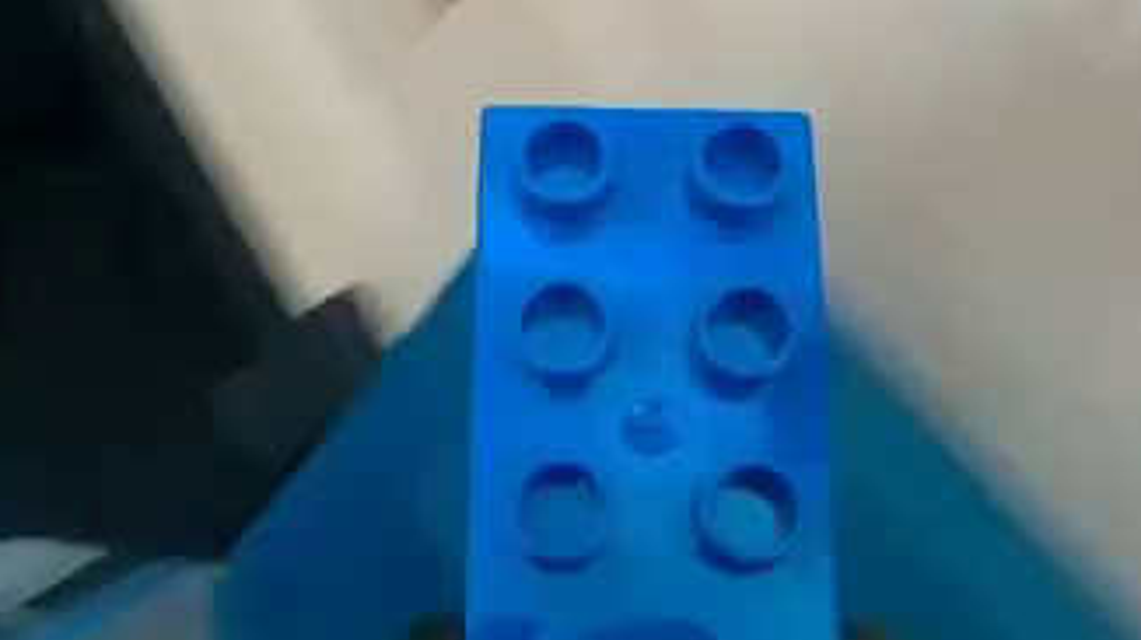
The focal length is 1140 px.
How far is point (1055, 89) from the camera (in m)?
0.190
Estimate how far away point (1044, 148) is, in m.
0.194
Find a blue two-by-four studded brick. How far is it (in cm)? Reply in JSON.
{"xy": [645, 568], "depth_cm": 9.6}
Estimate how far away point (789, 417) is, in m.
0.100
